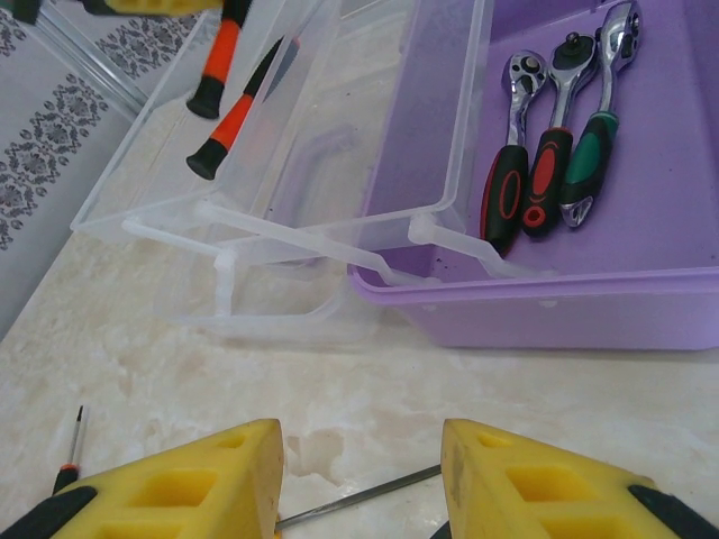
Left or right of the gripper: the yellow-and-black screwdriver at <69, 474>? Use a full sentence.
Relative to the end effector, the yellow-and-black screwdriver at <69, 474> falls on the left.
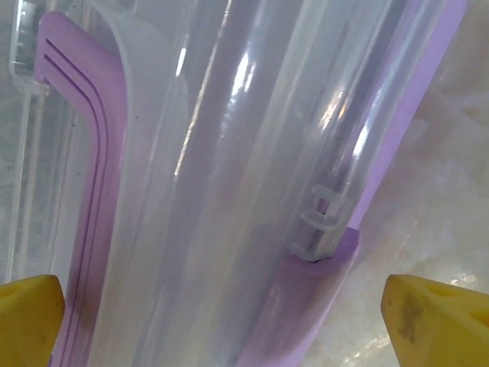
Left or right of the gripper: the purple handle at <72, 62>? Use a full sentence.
Relative to the end effector, the purple handle at <72, 62> falls on the left.
